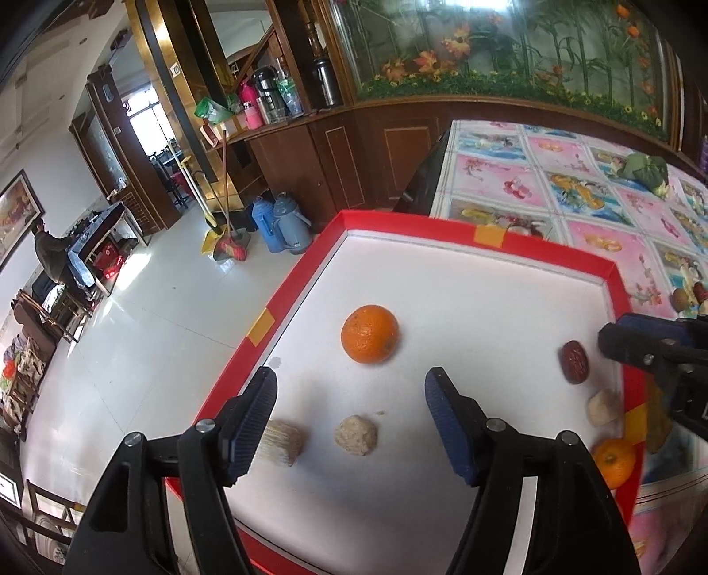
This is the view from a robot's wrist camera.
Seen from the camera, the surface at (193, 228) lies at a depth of 2.45 m.
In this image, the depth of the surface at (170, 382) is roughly 1.19 m.
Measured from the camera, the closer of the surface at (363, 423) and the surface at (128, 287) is the surface at (363, 423).
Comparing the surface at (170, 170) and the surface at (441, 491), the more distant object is the surface at (170, 170).
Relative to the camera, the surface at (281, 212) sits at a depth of 1.42 m.
